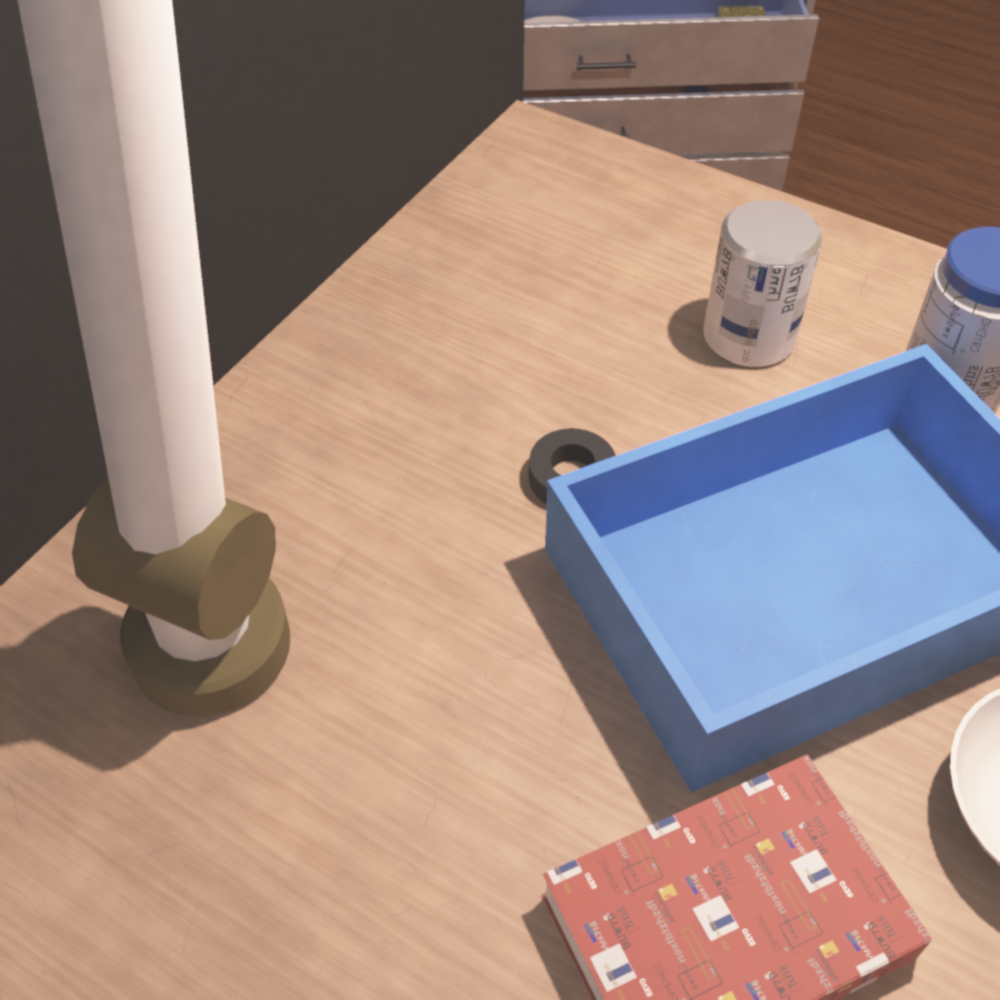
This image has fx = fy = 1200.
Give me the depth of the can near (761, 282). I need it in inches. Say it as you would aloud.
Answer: Thirty-four inches
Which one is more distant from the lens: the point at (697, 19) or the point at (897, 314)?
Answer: The point at (697, 19)
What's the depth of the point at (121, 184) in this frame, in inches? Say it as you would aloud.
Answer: Twenty inches
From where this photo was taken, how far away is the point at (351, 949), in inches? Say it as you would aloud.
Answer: Twenty-six inches
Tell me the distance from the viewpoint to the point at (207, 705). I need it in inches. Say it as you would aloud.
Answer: Twenty-nine inches
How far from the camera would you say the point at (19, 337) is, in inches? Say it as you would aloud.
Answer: Twenty-nine inches
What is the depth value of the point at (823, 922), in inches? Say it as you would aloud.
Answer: Twenty-five inches
